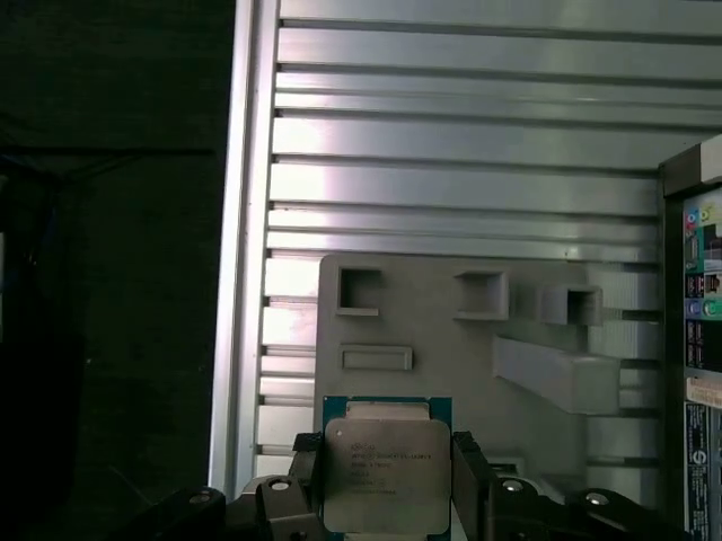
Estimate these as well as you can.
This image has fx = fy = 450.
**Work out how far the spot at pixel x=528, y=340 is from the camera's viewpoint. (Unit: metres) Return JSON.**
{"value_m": 0.359}

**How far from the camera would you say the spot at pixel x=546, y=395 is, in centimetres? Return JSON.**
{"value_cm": 26.1}

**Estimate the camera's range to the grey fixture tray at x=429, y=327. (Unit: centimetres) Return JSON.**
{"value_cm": 35.9}

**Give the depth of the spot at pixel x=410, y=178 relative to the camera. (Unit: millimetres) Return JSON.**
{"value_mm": 374}

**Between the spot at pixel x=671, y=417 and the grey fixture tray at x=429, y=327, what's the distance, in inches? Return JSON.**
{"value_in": 7.9}

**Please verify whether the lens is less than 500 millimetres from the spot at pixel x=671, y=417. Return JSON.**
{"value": true}

